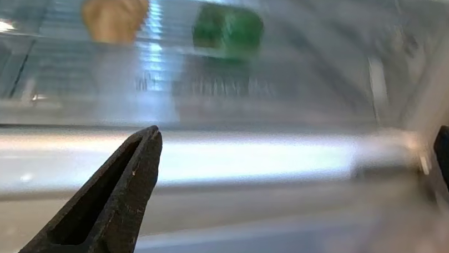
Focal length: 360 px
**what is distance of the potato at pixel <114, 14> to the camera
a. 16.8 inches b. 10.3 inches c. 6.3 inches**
b

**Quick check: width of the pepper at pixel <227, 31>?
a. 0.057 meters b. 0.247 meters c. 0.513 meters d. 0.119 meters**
a

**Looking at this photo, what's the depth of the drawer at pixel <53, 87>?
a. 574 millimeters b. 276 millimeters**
b

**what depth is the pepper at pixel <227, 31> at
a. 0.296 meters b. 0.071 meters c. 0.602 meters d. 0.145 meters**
a

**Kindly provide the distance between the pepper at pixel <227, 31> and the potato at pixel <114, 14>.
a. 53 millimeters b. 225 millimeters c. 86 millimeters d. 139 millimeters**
c

